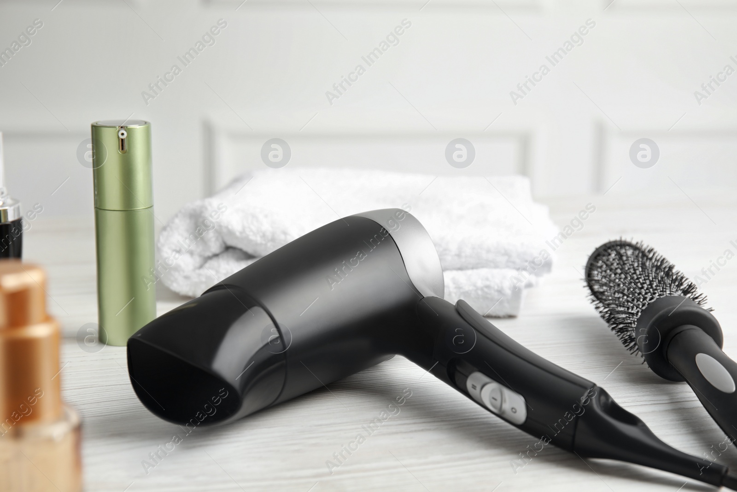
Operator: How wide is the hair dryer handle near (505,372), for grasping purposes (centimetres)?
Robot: Just about 3.7 cm.
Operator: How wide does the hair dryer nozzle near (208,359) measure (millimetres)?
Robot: That'd be about 65 mm.
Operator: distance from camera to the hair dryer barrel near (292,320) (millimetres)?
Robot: Depth: 520 mm.
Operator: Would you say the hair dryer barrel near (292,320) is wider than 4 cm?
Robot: yep
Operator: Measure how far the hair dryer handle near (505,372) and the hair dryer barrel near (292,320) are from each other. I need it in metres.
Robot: Straight line: 0.117 m.
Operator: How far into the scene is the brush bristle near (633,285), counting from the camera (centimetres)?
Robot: The depth is 59.6 cm.
